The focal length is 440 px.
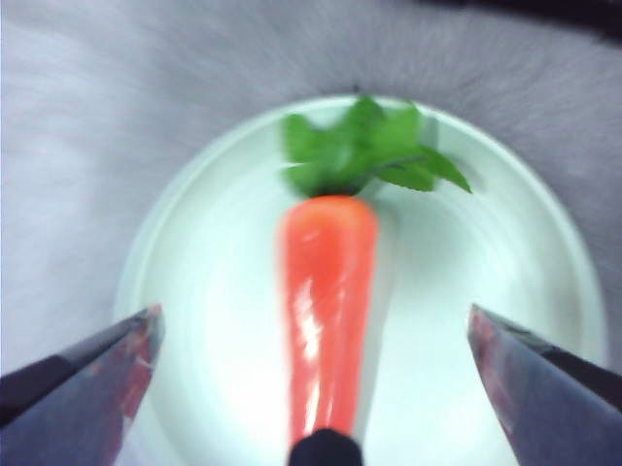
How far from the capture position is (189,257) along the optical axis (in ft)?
0.761

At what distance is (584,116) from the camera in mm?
189

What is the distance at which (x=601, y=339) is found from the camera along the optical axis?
0.568 feet

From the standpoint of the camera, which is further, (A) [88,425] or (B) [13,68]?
(B) [13,68]

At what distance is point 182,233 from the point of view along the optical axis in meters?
0.236

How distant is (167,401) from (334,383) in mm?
90

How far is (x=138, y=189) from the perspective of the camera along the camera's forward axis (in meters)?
0.251

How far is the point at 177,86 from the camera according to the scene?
25.6 cm

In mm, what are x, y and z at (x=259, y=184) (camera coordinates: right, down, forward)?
(-31, -24, 228)

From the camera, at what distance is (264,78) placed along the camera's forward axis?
240 millimetres

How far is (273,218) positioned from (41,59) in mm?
210

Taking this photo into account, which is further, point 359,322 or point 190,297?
point 190,297

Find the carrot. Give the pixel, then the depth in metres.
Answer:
(328, 290), 0.174 metres

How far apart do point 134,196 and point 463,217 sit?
178mm

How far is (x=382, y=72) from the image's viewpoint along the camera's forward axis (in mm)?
221

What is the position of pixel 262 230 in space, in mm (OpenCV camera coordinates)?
(-28, -1, 222)

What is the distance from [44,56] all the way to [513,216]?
309mm

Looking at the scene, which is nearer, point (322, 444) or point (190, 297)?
point (322, 444)
